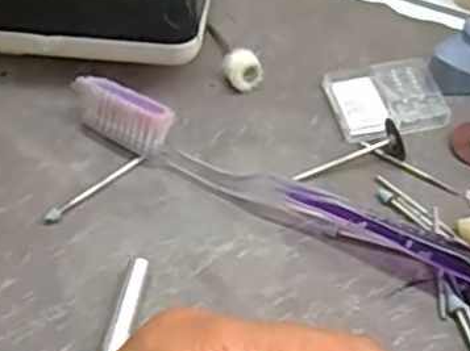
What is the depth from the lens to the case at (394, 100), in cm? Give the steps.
Edge pixels: (331, 111), (439, 90)
True span across the view ≈ 4.5 cm
Apparent span = √((439 - 331)² + (111 - 90)²) = 110 px
Focal length ≈ 780 px
Distance from the camera = focal length × true span / apparent span = 780 × 4.5 / 110 = 31.9 cm
